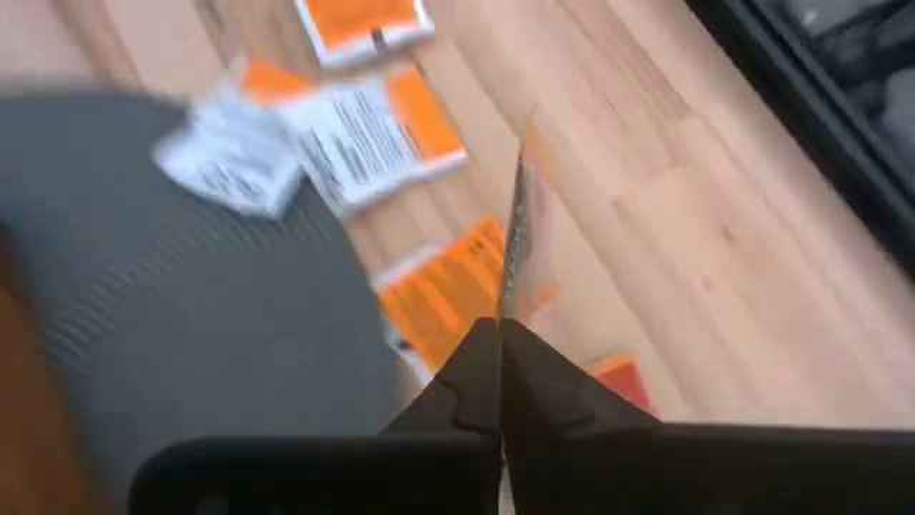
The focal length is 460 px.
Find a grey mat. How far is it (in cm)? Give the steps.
Pixel: (188, 329)
Endpoints: (41, 318), (331, 213)
Size in the image = sqrt((331 - 41)^2 + (318 - 213)^2) = 308 px
Real size ≈ 14.5 cm
Distance = focal length * real size / size in the image = 460 * 14.5 / 308 = 21.7 cm
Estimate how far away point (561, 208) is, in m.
0.236
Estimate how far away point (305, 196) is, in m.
0.232
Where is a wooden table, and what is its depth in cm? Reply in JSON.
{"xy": [644, 245], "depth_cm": 23.3}
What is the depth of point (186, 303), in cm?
21.9
